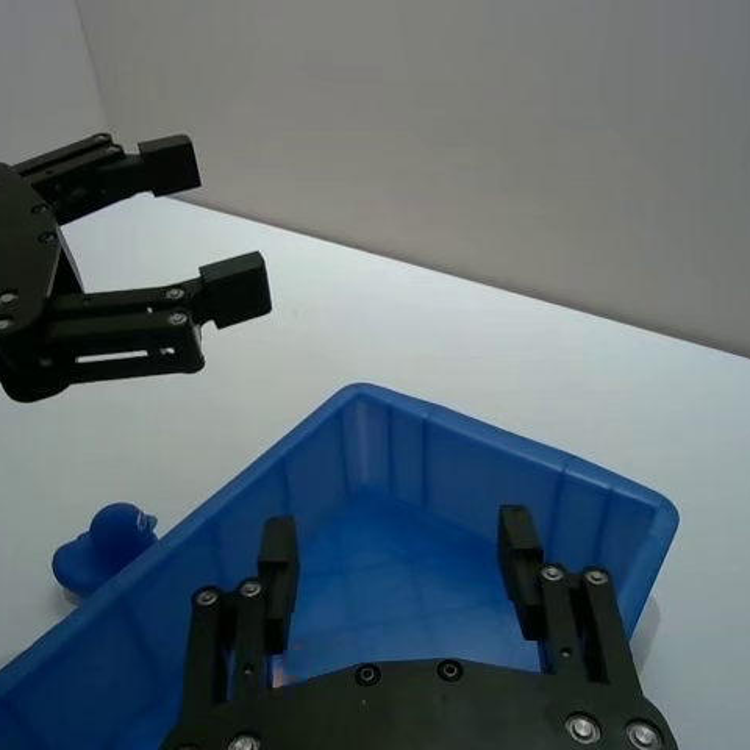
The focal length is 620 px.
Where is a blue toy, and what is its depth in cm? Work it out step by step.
Location: (103, 547)
Opposite edges: (60, 581), (144, 512)
Size in pixels = √((144 − 60)² + (581 − 512)²) = 109 px
Physical size ≈ 5.4 cm
Distance from the camera = focal length × physical size ÷ size in pixels = 620 × 5.4 ÷ 109 = 30.7 cm
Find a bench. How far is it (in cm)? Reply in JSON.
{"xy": [446, 352], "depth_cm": 49.8}
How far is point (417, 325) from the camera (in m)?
0.53
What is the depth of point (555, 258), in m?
0.54
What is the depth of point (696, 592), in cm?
31.6
